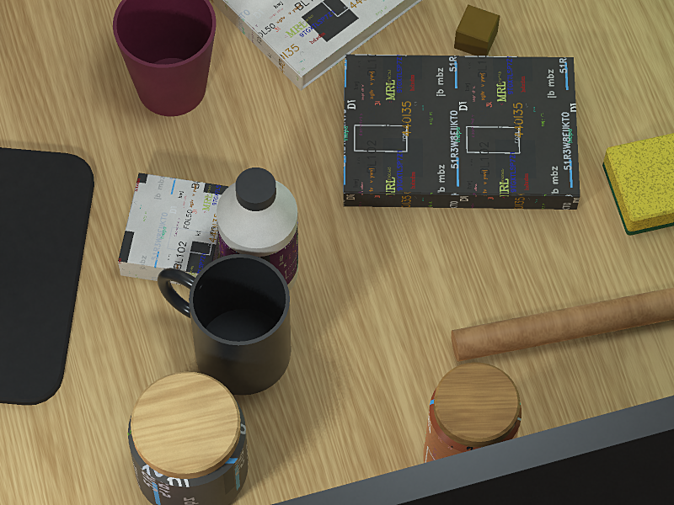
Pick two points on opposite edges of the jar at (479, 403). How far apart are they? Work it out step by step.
Actual span ≈ 6.7 cm
Endpoints: (428, 417), (518, 393)
Apparent span = √((518 - 428)² + (417 - 393)²) = 93 px
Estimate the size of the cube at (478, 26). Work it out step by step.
Actual span ≈ 3.7 cm
Endpoints: (469, 52), (484, 10)
Apparent span = √((484 - 469)² + (52 - 10)²) = 45 px
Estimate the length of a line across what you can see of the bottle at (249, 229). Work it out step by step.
Actual span ≈ 6.0 cm
Endpoints: (217, 229), (297, 229)
Apparent span = 297 - 217 = 80 px
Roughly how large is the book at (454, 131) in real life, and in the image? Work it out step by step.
Actual span ≈ 18.9 cm
Endpoints: (343, 130), (577, 133)
Apparent span = √((577 - 343)² + (133 - 130)²) = 234 px
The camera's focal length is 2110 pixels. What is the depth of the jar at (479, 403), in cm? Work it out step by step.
Depth = focal length × actual span / apparent span = 2110 × 6.7 / 93 = 152.0 cm
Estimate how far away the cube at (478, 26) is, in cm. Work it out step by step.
Depth = focal length × actual span / apparent span = 2110 × 3.7 / 45 = 173.5 cm
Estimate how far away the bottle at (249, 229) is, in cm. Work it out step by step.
Depth = focal length × actual span / apparent span = 2110 × 6.0 / 80 = 158.2 cm
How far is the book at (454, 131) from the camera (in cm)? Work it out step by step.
Depth = focal length × actual span / apparent span = 2110 × 18.9 / 234 = 170.4 cm
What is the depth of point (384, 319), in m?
1.665
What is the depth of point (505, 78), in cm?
173.6
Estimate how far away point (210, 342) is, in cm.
156.2
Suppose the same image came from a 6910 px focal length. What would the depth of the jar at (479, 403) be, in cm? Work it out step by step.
Depth = focal length × actual span / apparent span = 6910 × 6.7 / 93 = 497.8 cm
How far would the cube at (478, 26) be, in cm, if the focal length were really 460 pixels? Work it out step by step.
Depth = focal length × actual span / apparent span = 460 × 3.7 / 45 = 37.8 cm
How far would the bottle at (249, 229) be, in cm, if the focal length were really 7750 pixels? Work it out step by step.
Depth = focal length × actual span / apparent span = 7750 × 6.0 / 80 = 581.2 cm
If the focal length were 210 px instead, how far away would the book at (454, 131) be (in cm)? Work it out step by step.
Depth = focal length × actual span / apparent span = 210 × 18.9 / 234 = 17.0 cm
